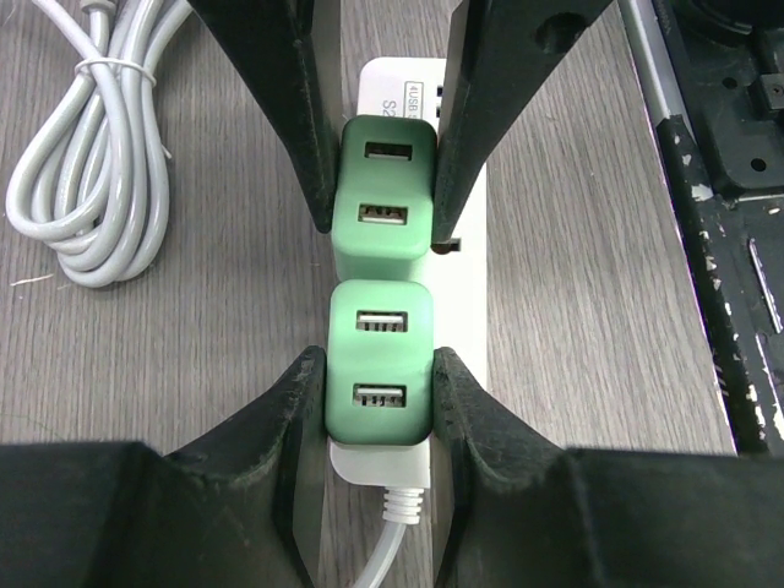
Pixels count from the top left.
### If the strip located at (463, 306) and the black base rail located at (772, 184) traded places, would the strip located at (463, 306) end up to the left or right of the black base rail located at (772, 184)?
right

### Starting above the green plug located at (380, 321), does the gripper need to move right in the image to reach the black base rail located at (772, 184)?
yes

### If the picture loses rows of pixels from its bottom, does the green plug located at (380, 321) outlast the black base rail located at (772, 184)?
no

